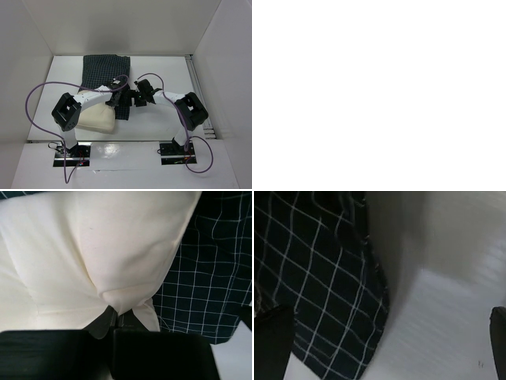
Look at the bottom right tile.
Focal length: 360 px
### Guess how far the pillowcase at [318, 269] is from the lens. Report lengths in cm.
About 18.9 centimeters from the camera.

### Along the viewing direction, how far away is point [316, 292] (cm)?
Its depth is about 19.8 centimeters.

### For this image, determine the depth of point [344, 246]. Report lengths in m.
The depth is 0.174 meters.

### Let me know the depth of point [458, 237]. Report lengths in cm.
Point [458, 237] sits about 14.5 centimeters away.

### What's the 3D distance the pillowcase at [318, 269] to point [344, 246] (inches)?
Just about 0.9 inches.

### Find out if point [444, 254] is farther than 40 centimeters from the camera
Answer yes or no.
no

